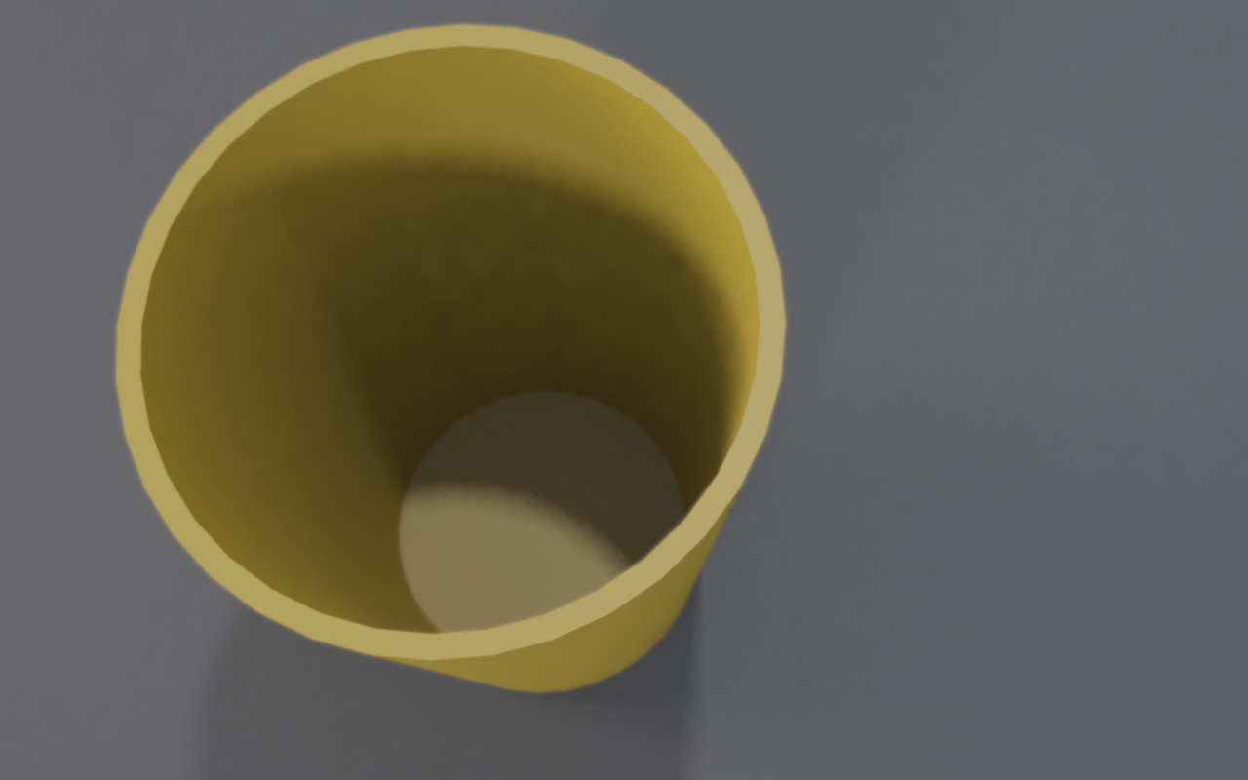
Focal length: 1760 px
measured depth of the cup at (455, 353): 29.7 centimeters
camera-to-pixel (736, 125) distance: 33.7 centimeters
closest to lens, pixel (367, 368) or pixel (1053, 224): pixel (367, 368)
